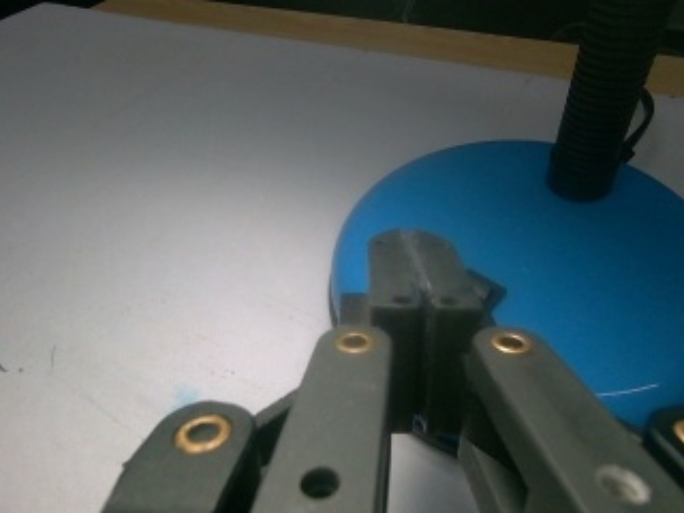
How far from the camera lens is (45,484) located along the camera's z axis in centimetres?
15.2

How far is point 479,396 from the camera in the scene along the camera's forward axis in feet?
0.22

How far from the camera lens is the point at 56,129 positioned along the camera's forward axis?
31.5 centimetres

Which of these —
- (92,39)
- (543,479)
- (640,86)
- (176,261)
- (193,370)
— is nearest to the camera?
(543,479)

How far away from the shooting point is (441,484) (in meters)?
0.14

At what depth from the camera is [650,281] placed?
5.59 inches

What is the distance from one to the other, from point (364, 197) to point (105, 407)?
4.81 inches

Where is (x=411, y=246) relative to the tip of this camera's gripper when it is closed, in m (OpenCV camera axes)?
(0.000, -0.009, -0.011)

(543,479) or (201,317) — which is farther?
(201,317)

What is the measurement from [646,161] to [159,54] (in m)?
0.36

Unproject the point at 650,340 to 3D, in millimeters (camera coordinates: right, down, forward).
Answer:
(90, 24, 129)

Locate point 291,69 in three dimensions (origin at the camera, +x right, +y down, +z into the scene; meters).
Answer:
(-0.036, -0.135, 0.336)

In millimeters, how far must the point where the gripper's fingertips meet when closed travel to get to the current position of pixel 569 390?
55

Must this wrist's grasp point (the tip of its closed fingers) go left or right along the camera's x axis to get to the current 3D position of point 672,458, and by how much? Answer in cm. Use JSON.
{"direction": "right", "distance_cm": 2.2}

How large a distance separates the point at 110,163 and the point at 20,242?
67 millimetres

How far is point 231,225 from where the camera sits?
0.23 meters

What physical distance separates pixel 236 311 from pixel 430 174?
9.7 centimetres

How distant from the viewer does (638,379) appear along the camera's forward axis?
123 mm

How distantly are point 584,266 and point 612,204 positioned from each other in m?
0.04

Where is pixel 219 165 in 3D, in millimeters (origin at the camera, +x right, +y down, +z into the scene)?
(-68, -51, 263)

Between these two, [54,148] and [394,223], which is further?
[54,148]

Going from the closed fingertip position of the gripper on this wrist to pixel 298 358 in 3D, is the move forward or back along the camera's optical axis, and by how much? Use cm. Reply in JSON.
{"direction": "forward", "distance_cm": 5.9}

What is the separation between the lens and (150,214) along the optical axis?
0.789ft

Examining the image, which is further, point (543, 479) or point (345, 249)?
point (345, 249)

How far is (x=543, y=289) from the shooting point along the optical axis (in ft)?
0.48

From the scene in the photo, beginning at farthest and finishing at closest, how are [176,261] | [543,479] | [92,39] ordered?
1. [92,39]
2. [176,261]
3. [543,479]

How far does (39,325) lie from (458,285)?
0.614ft
